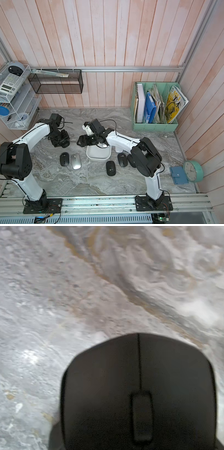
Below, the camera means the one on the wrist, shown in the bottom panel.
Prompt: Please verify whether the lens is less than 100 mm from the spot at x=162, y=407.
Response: Yes.

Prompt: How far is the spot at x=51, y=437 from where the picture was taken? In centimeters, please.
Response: 17 cm.

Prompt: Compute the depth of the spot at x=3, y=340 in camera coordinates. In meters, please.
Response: 0.14 m.

